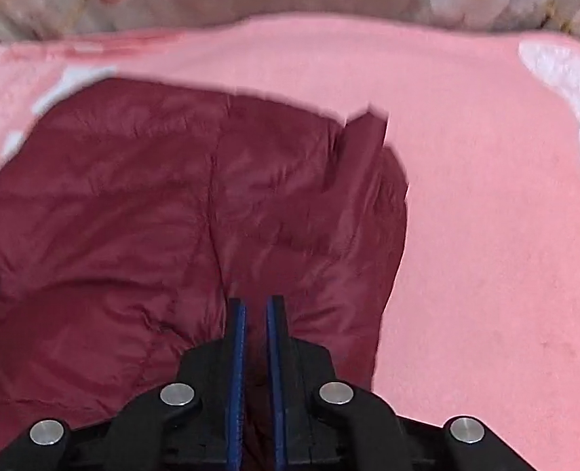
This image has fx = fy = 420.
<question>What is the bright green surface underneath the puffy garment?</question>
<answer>The surface under the garment is pink, not green.</answer>
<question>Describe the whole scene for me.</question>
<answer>A dark red, padded-looking garment lies on a pink cloth surface with some white patches. A black gripper with two narrow fingers reaches in from the bottom of the view. A pale, blurry patterned area runs along the top edge.</answer>
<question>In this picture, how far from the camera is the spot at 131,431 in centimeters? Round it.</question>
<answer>6 cm.</answer>
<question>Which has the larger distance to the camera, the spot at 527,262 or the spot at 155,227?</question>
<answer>The spot at 527,262.</answer>
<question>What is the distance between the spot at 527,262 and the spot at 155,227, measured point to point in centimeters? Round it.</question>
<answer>23 cm.</answer>
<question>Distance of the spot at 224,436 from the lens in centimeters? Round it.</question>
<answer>7 cm.</answer>
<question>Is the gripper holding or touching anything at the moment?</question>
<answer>The gripper's fingers are over the dark red garment, but it isn't clear whether they are touching it, and they don't appear to be holding it.</answer>
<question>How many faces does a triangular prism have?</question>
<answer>Five faces</answer>
